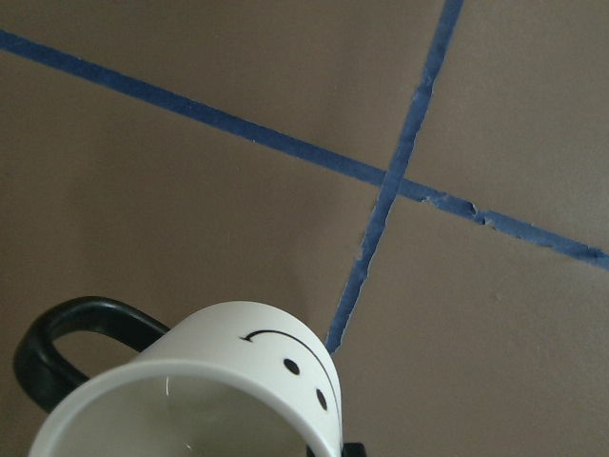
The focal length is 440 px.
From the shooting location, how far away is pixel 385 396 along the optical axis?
0.870 ft

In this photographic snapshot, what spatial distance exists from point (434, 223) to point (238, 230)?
11.6 centimetres

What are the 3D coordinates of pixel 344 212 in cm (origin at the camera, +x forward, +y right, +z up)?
(26.0, 2.4, 1.0)

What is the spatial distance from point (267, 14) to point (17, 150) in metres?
0.16

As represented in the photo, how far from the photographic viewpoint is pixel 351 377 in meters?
0.26

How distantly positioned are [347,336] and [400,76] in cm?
15.6

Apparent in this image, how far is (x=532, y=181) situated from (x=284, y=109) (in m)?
0.15

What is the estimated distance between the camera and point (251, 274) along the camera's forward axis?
0.26m

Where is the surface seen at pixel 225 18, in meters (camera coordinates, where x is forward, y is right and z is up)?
(0.254, -0.045, 0.122)

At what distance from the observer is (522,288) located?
0.883ft

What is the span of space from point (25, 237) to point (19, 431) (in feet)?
0.36

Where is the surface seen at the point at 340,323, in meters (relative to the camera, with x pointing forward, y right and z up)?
(0.262, 0.021, -0.055)

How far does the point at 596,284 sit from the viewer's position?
0.27 m

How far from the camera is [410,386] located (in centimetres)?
26.7

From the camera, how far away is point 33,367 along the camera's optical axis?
0.14 metres

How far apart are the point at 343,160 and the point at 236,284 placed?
0.10 meters

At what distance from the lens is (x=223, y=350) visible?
13.6 centimetres

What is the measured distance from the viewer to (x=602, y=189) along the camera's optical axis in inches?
10.66

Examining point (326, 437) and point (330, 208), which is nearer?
point (326, 437)

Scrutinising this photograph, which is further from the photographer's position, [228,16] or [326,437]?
[228,16]

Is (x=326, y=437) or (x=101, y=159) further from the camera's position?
(x=101, y=159)
